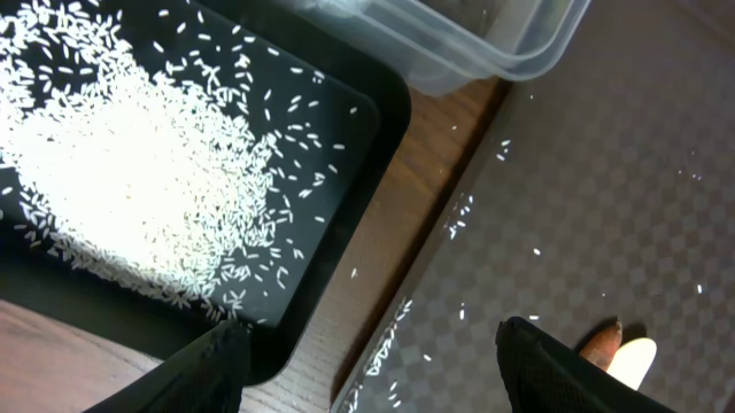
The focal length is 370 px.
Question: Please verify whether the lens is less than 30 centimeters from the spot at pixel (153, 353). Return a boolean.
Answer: true

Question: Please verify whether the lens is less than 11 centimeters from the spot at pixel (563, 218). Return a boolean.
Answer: false

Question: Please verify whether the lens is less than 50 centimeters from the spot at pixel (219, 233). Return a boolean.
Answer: true

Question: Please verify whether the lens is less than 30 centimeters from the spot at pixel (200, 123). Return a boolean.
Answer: true

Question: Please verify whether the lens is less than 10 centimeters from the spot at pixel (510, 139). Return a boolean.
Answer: false

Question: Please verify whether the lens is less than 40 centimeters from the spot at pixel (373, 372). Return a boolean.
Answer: true

